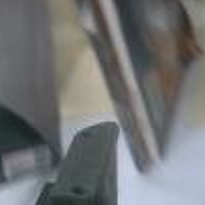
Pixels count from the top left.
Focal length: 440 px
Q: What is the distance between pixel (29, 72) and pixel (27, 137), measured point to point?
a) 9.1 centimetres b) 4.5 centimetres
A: b
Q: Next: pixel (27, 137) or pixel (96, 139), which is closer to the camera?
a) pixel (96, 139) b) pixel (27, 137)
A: a
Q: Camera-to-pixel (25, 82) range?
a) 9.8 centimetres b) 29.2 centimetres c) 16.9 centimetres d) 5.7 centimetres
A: b
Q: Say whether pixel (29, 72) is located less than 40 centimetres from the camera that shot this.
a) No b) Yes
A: b
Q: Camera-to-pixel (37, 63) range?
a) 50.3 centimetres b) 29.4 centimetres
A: b
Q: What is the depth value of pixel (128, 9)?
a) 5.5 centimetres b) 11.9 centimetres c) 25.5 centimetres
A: c
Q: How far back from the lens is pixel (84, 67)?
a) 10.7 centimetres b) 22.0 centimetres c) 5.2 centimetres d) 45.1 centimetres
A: d
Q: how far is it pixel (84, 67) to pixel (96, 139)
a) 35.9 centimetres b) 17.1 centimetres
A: a
